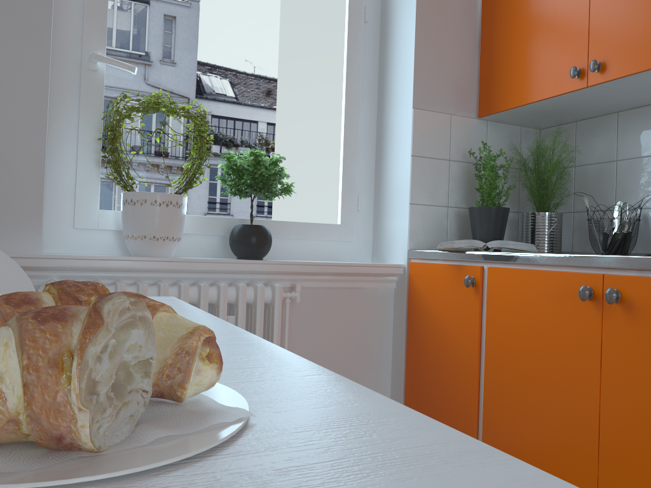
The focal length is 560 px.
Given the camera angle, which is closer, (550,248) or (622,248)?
(622,248)

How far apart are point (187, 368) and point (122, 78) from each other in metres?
1.93

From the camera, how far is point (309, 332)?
2098mm

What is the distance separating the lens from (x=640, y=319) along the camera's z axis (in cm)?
131

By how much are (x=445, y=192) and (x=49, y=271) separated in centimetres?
147

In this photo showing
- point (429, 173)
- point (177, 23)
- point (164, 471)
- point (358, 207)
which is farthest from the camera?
point (358, 207)

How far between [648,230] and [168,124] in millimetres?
1759

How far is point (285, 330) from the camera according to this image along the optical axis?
198cm

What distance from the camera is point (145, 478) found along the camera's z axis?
190 mm

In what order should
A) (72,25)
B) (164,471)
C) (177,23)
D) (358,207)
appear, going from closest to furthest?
(164,471)
(72,25)
(177,23)
(358,207)

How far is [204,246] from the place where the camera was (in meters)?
2.12

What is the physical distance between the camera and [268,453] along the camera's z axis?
0.22 m

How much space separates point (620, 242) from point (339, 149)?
1095 mm

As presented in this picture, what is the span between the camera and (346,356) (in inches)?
85.1

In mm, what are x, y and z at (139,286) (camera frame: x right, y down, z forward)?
(-515, 148, 1716)

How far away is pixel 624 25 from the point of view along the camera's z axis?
1724 mm

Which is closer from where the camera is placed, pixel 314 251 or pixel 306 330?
pixel 306 330

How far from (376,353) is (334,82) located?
1.11 meters

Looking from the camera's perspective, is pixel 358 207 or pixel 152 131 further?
pixel 358 207

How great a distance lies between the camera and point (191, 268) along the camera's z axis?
1.86m

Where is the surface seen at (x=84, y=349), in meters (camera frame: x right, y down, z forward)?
(-0.08, 0.04, 0.19)

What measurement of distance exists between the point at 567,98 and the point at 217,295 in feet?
4.56

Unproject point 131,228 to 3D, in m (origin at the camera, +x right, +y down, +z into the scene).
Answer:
(-0.57, -0.03, 1.82)
